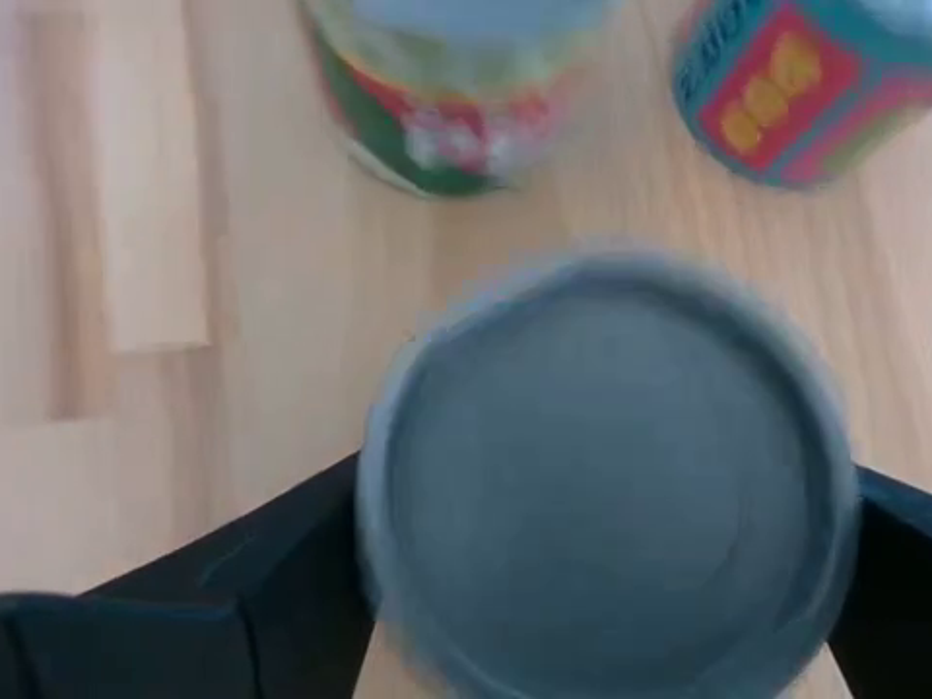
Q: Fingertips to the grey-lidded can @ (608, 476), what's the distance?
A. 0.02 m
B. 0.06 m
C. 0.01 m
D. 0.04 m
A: A
